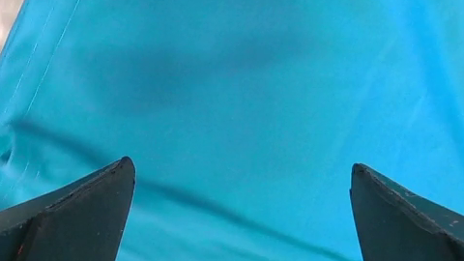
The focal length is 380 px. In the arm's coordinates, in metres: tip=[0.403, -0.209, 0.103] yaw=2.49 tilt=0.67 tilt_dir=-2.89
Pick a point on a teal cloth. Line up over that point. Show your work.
Teal cloth: pixel (253, 43)
Going straight down, the gripper lands at: (181, 106)
Offset right in the picture: about 0.045 m
Offset up in the picture: about 0.035 m
Picture right, in the arm's axes = (cos(yaw), sin(yaw)) = (cos(2.49), sin(2.49)) = (-0.795, 0.606)
Picture up, in the arm's axes = (-sin(yaw), cos(yaw)) = (-0.606, -0.795)
Move = offset right * picture right + offset up * picture up = 0.045 * (-0.795, 0.606) + 0.035 * (-0.606, -0.795) = (-0.057, -0.001) m
Target = tip + move = (0.403, -0.209) + (-0.057, -0.001) = (0.346, -0.210) m
Length of the move = sqrt((-0.057)^2 + (-0.001)^2) = 0.057 m
Lined up before moving (within 0.02 m)? 0.057 >= 0.02, so no
